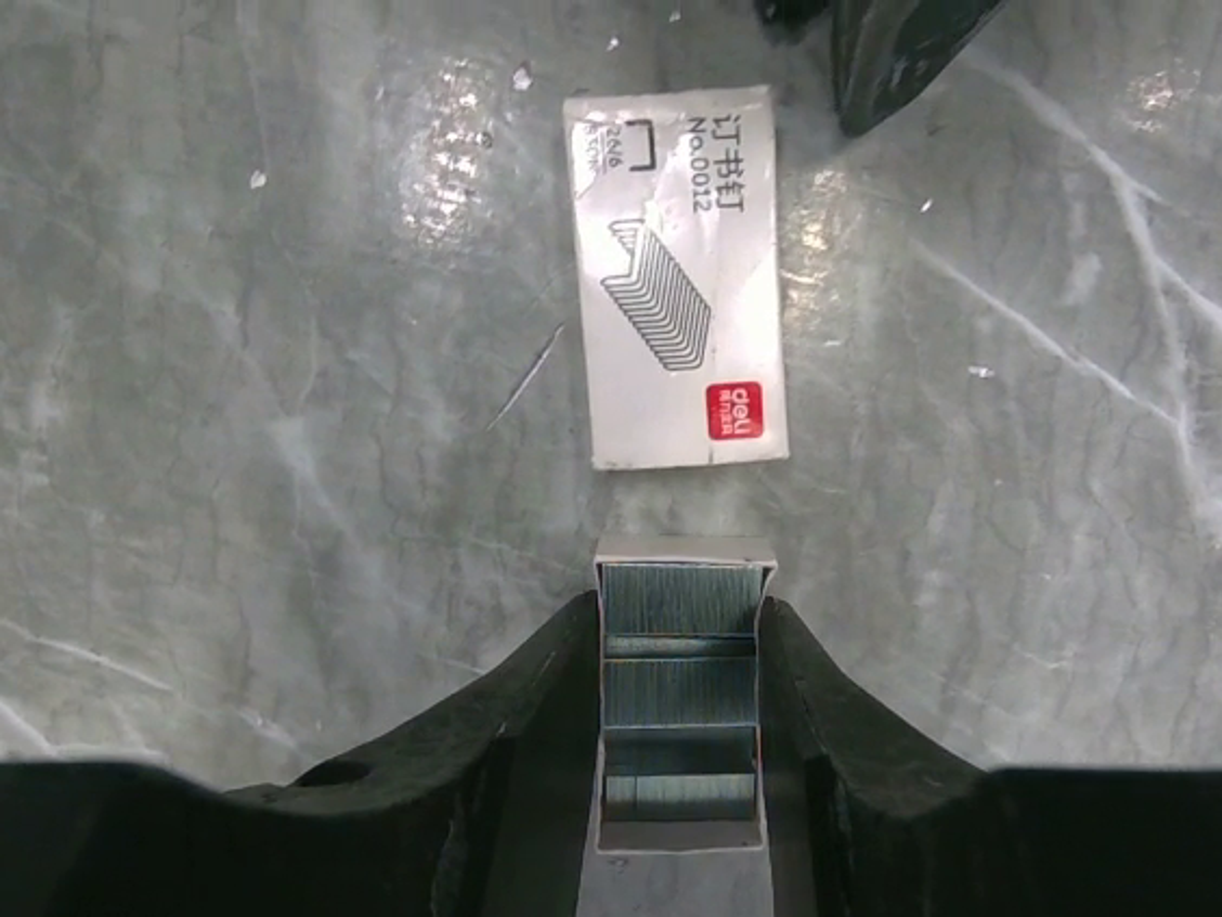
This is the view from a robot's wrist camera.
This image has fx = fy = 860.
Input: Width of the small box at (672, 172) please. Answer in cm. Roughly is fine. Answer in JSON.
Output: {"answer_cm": 3}
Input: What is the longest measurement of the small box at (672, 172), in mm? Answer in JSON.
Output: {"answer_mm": 52}
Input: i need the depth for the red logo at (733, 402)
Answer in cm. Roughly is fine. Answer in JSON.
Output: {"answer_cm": 13}
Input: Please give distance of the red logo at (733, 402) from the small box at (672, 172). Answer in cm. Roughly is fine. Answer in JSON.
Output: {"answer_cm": 3}
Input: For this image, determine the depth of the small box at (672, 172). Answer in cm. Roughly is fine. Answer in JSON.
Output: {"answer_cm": 12}
